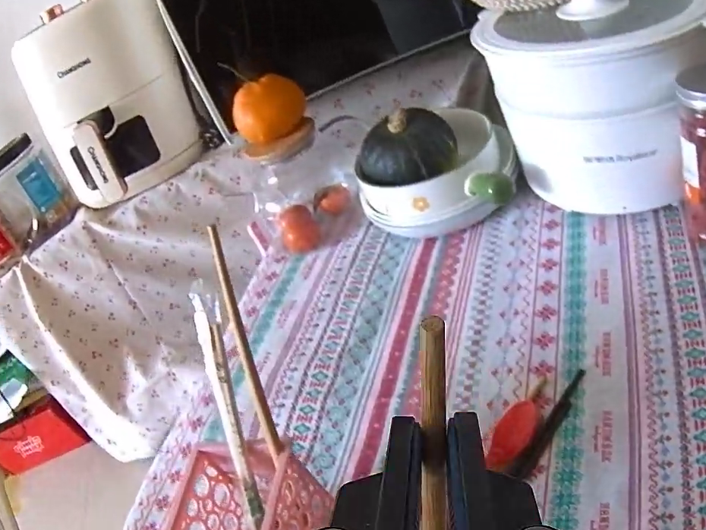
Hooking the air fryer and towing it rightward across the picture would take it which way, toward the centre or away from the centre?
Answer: toward the centre
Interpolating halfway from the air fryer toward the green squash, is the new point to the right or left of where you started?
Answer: right
